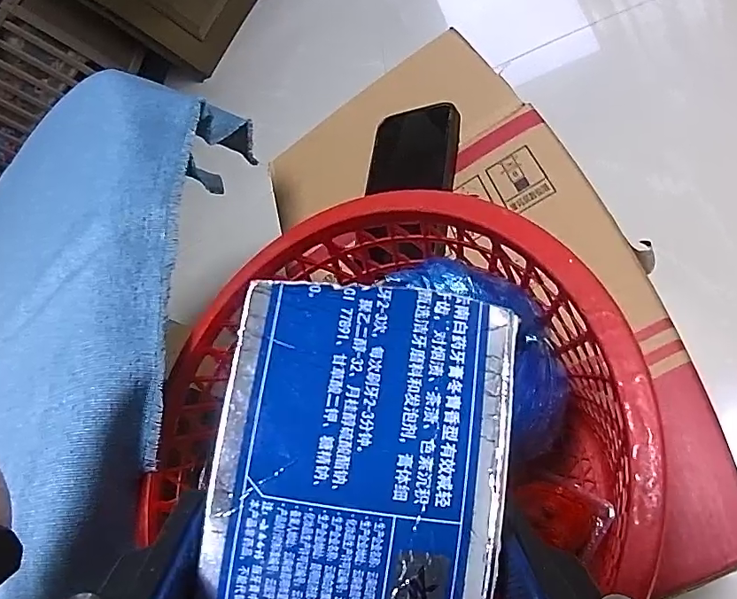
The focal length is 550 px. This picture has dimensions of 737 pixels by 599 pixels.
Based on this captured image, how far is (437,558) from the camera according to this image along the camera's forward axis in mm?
93

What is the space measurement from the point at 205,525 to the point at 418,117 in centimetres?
39.7

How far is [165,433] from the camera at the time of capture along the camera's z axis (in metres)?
0.266

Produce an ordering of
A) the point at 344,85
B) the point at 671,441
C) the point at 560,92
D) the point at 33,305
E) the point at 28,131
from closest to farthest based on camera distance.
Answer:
the point at 671,441 < the point at 33,305 < the point at 560,92 < the point at 344,85 < the point at 28,131

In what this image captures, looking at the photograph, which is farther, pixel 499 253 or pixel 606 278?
pixel 606 278

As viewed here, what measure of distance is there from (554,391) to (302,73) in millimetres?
1485

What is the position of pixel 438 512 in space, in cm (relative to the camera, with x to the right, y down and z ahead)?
(1.4, 4.0, 9.7)

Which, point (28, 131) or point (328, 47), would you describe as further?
point (28, 131)

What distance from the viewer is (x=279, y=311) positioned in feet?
0.374

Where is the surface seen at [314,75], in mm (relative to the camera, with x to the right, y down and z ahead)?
(-144, -637, 1452)

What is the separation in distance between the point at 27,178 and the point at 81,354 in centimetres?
44.0

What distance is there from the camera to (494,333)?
0.376ft

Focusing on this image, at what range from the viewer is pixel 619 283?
29.7 centimetres

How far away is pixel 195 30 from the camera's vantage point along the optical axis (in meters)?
1.836

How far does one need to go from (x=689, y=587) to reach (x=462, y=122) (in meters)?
0.357

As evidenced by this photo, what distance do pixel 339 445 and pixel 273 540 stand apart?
0.073ft

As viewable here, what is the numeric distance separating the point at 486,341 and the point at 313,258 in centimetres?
16.3

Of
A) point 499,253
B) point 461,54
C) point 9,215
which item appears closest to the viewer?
point 499,253

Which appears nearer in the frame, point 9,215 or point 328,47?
point 9,215

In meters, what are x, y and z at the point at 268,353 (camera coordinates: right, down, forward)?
(-0.020, 0.011, 0.110)

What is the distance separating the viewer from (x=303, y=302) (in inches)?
4.53

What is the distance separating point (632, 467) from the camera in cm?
13.7

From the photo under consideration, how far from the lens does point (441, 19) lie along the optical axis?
1219mm
